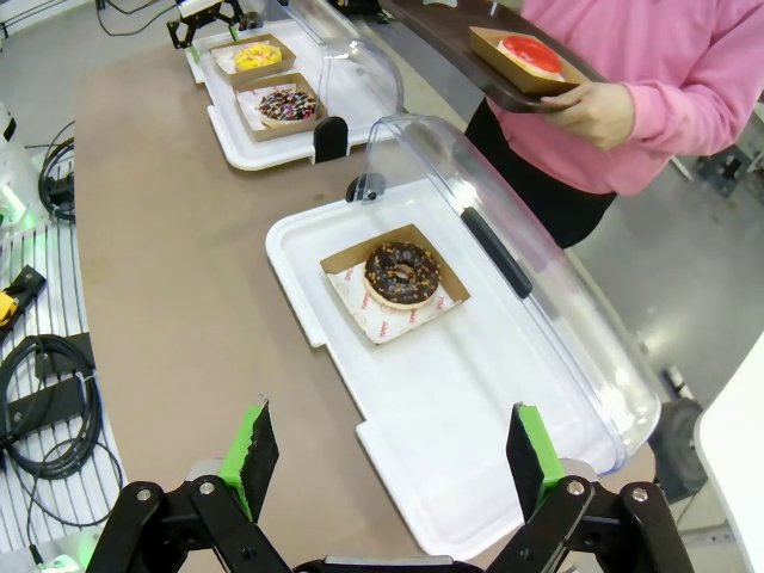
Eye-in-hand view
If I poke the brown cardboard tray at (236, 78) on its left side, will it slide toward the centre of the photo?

Yes

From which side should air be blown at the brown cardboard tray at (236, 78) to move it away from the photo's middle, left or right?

Right

